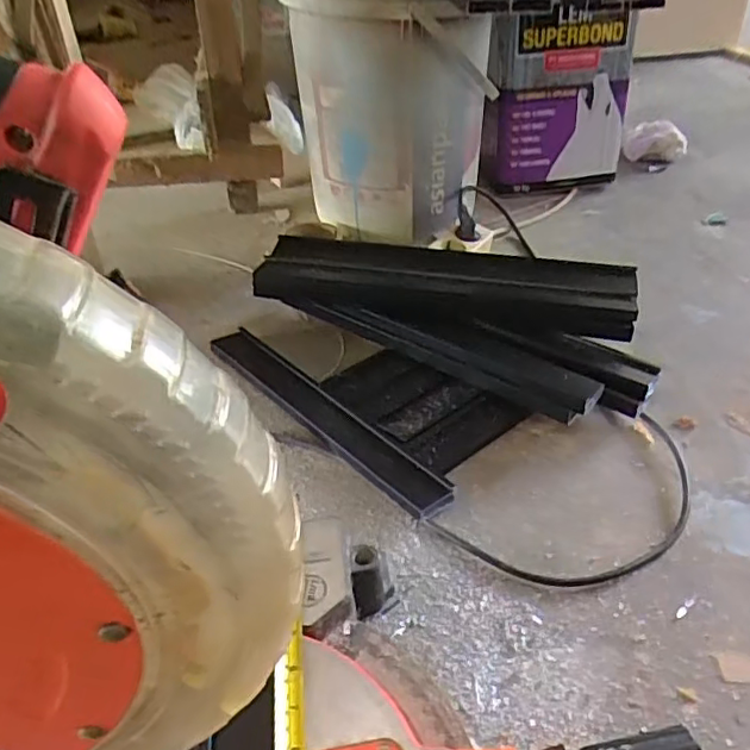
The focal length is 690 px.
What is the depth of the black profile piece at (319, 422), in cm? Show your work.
Edge pixels: (216, 338), (442, 507)
Real size ≈ 31.2 cm
Size in the image = √((442 - 216)² + (507 - 338)²) = 282 px
Depth = focal length · real size / size in the image = 690 · 31.2 / 282 = 76.3 cm
